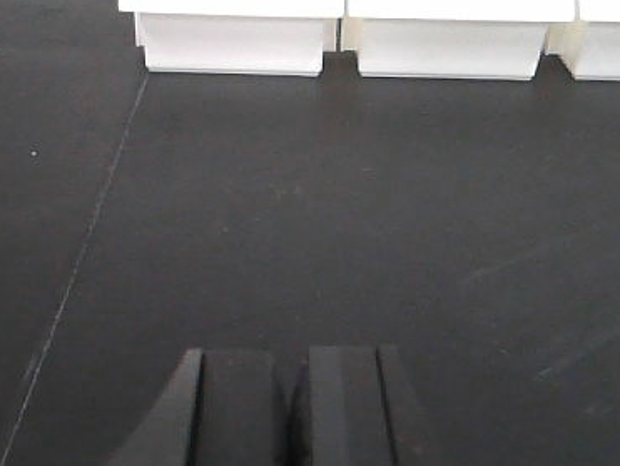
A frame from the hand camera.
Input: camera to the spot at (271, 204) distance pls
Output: Estimated at 0.454 m.
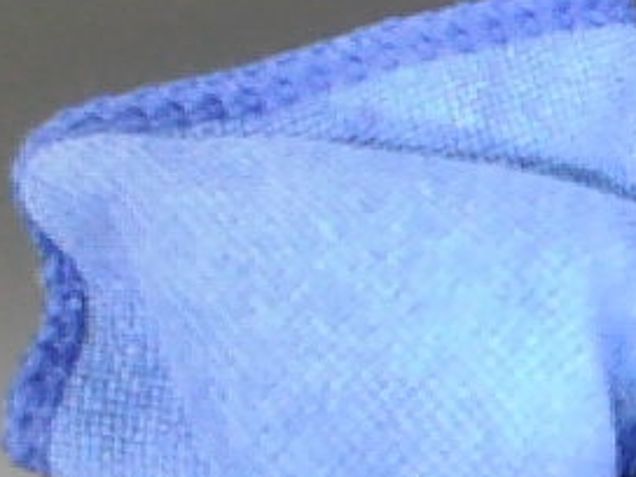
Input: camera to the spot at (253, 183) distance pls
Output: Estimated at 0.115 m.
